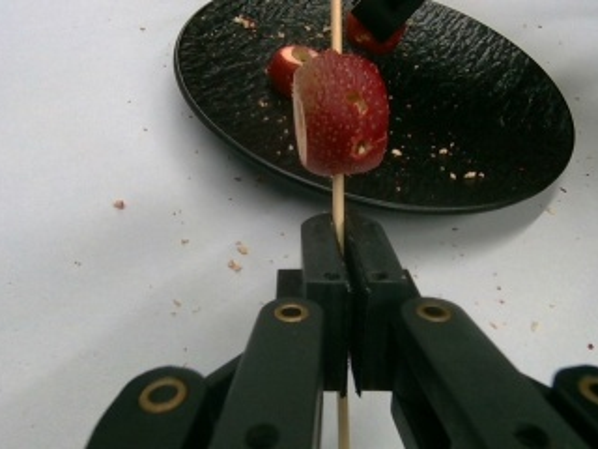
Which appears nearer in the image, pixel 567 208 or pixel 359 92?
pixel 359 92

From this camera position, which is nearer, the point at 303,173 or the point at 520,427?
the point at 520,427

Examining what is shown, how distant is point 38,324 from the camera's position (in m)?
0.13

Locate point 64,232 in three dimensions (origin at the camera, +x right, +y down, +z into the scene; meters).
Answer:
(-0.088, 0.003, 0.150)

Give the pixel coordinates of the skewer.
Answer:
(335, 201)

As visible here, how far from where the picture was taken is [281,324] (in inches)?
2.65

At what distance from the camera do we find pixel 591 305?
163 mm

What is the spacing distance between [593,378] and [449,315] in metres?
0.02

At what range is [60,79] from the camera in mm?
206

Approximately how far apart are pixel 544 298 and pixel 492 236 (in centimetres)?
3.2

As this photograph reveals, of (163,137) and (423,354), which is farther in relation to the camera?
(163,137)

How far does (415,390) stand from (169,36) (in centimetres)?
25.0

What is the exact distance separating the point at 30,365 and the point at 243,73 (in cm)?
15.9

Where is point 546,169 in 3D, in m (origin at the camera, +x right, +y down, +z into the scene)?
(0.111, -0.025, 0.181)

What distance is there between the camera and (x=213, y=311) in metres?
0.14

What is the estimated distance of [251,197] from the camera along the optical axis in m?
0.17

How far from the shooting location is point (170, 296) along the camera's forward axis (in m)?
0.14

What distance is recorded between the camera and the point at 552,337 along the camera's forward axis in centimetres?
15.1
